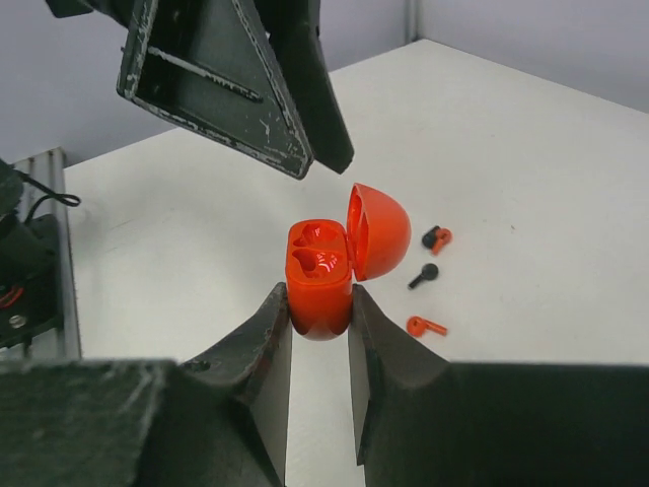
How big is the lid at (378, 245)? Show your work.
True size: about 2.7 cm
Edge pixels: (378, 191), (378, 276)
Size in pixels = 276 - 191 = 85 px
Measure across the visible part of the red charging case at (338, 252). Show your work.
True size: about 4.6 cm
Edge pixels: (290, 314), (385, 195)
Size in pixels = sqrt((385 - 290)^2 + (314 - 195)^2) = 152 px
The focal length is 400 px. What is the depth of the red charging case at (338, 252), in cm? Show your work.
Depth = focal length * true size / size in pixels = 400 * 4.6 / 152 = 12.1 cm
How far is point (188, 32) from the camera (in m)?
0.164
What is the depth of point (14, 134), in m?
0.617
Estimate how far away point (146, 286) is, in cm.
39.9
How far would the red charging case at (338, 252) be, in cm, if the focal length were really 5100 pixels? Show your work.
Depth = focal length * true size / size in pixels = 5100 * 4.6 / 152 = 154.3 cm
